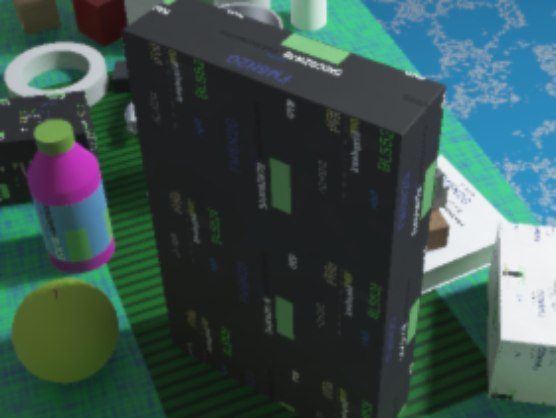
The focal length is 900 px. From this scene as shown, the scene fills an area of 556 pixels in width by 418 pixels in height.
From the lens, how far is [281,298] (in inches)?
24.09

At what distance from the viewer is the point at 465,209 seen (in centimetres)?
81.3

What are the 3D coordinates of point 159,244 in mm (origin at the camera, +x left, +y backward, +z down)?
(86, -661, 26)

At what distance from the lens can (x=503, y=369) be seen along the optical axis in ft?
2.21

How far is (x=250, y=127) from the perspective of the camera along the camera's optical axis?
0.53m

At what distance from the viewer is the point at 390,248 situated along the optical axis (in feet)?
1.70

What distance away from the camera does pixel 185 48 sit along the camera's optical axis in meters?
0.52

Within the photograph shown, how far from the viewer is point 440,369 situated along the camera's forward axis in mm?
721

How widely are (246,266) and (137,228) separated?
25.8 cm

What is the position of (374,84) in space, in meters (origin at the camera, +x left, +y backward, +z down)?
(-0.053, -0.493, -0.068)

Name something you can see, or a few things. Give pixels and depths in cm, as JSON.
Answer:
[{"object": "box", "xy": [287, 209], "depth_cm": 55.0}, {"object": "block", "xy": [99, 10], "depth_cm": 103.9}]

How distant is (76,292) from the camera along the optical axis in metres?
0.69

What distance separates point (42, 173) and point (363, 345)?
31.2 centimetres
